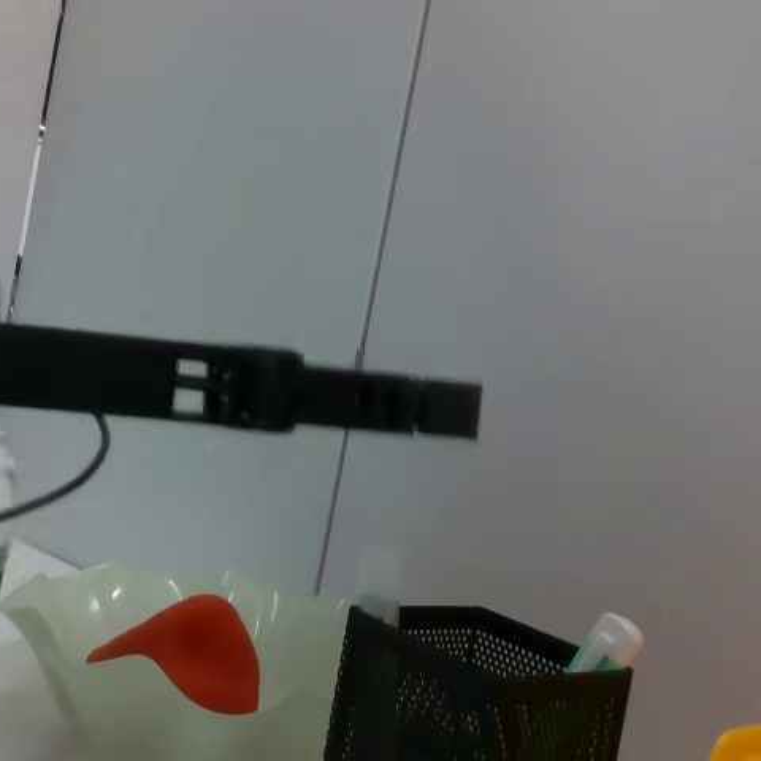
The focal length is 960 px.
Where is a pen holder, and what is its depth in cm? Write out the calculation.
Location: (476, 698)
Edges: (336, 683), (630, 683)
Size in pixels = 630 - 336 = 294 px
True size ≈ 9.9 cm
Distance from the camera = focal length · true size / size in pixels = 960 · 9.9 / 294 = 32.3 cm
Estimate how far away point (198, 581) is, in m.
0.595
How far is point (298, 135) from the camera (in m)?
0.668
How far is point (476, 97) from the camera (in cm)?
57.3
